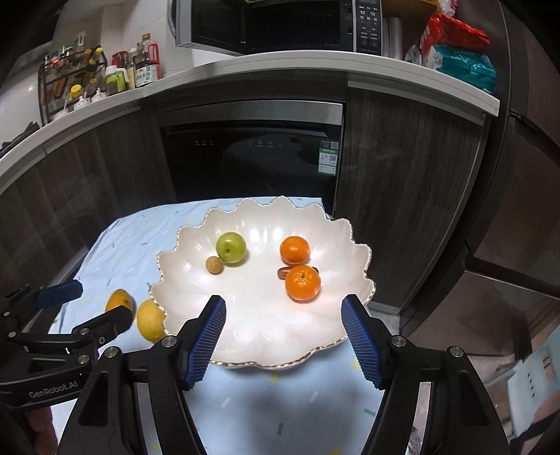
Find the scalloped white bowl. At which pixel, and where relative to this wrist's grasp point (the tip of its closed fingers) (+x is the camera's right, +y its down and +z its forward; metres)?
(245,336), offset (-0.047, 0.080, 0.113)

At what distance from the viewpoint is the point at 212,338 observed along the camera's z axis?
94 millimetres

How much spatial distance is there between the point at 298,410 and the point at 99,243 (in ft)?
1.711

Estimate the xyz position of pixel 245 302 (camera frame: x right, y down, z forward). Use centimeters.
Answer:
(-5.1, 8.5, 28.3)

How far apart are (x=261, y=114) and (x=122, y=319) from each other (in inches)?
19.45

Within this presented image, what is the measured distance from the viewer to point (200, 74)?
1.281 ft

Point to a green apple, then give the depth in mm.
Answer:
(230, 247), 314 mm

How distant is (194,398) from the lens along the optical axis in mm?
183

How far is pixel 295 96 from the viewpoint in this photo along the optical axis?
397 millimetres

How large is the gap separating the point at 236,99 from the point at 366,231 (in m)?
0.487

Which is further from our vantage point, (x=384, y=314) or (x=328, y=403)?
(x=384, y=314)

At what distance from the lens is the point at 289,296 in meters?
0.288

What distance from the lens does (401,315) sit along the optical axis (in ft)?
2.330

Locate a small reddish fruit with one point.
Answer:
[284, 272]

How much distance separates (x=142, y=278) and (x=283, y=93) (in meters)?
0.475

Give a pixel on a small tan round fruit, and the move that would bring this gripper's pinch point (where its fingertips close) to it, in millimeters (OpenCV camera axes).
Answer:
(213,265), offset (-105, 1, 182)

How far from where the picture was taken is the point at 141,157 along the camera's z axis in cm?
58.7

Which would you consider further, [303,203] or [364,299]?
[303,203]

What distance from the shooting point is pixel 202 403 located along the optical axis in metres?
0.180

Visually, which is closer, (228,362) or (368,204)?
(228,362)

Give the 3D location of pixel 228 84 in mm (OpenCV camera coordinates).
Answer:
(-136, -388, 419)
